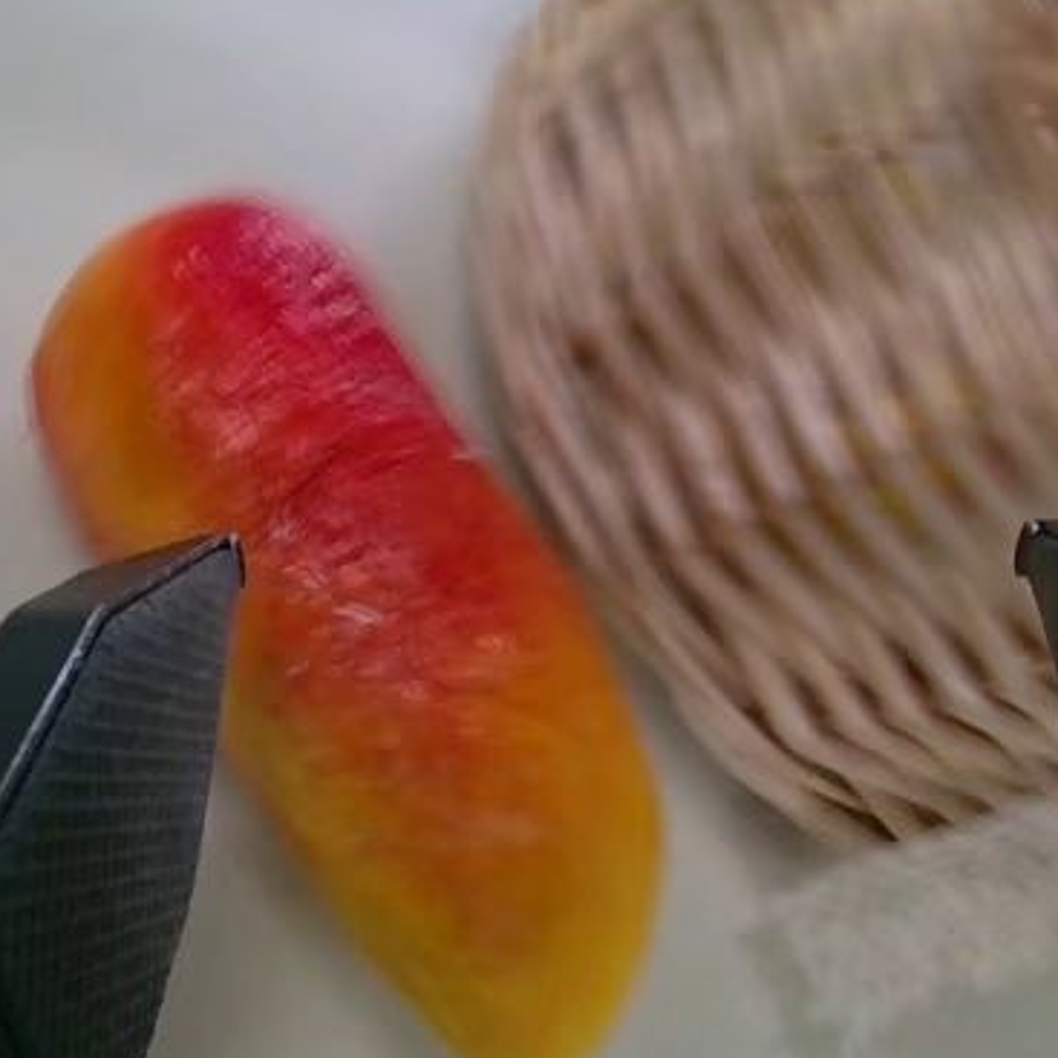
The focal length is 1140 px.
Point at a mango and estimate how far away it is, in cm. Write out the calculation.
Position in the image: (428, 719)
Edge pixels: (103, 247), (625, 994)
Span in pixels = √((625 − 103)² + (994 − 247)²) = 911 px
Actual span ≈ 10.7 cm
Distance from the camera = focal length × actual span ÷ span in pixels = 1140 × 10.7 ÷ 911 = 13.4 cm
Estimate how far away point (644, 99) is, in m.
0.169
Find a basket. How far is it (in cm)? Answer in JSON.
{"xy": [863, 136], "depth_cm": 14.8}
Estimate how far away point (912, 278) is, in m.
0.147
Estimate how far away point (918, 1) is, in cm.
14.3
